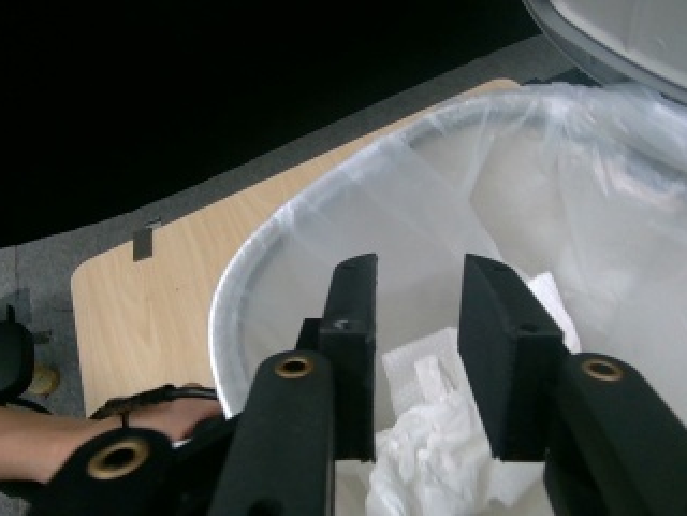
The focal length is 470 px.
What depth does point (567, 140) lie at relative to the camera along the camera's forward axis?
0.706 feet

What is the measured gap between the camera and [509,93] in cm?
22.4

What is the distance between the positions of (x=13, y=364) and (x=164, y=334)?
127 millimetres

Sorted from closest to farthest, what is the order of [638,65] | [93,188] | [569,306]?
[638,65]
[569,306]
[93,188]

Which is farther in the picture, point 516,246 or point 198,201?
point 198,201

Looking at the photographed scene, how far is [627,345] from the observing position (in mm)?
238

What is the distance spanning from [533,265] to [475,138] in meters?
0.089

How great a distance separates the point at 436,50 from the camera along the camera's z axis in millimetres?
1337

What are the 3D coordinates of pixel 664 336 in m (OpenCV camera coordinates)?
(0.154, 0.038, 0.213)

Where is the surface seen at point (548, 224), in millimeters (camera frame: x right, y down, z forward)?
(115, -19, 254)

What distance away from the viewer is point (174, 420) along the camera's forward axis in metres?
0.308

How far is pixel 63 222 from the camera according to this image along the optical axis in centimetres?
128.6

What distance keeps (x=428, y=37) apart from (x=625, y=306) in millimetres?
1238

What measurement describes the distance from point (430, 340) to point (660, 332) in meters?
0.115

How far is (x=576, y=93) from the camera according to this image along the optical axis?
0.211 meters

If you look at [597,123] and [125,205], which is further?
[125,205]

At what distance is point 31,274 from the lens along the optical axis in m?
1.500

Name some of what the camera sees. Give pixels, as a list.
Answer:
- crumpled white paper [434,452]
- clear liner bag [670,216]
